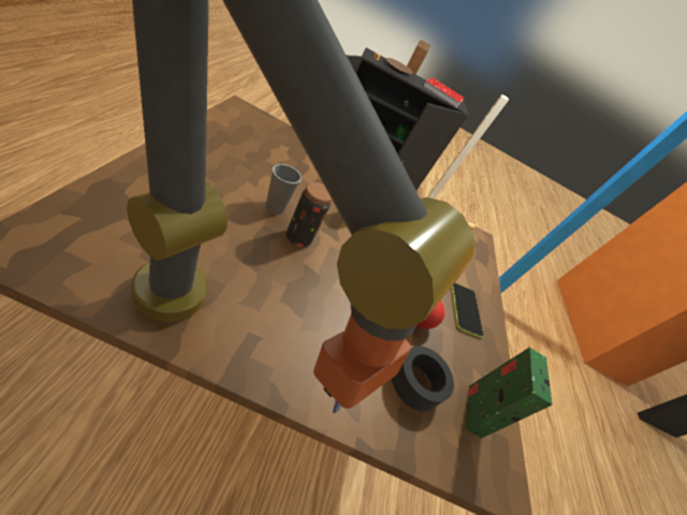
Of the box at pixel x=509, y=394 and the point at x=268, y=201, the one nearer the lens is the box at pixel x=509, y=394.
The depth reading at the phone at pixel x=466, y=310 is 35.5 inches.
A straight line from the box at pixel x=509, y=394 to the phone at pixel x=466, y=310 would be 12.2 inches long.
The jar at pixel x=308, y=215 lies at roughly 29.4 inches from the camera.
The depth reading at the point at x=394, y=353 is 13.6 inches.
